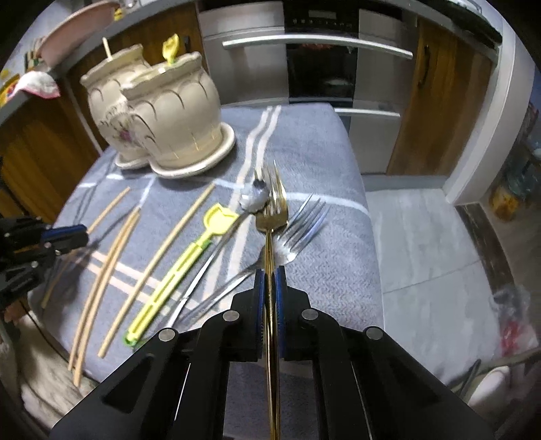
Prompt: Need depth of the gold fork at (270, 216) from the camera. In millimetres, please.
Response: The camera is 161 mm from the gold fork at (270, 216).

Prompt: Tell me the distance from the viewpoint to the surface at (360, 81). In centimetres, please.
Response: Approximately 45.0 cm.

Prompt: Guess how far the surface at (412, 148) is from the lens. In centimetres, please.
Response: Depth: 63.5 cm.

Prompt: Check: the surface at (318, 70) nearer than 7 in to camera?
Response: no

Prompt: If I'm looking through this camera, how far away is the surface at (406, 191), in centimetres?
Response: Looks like 83.7 cm.

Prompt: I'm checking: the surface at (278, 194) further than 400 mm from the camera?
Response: no

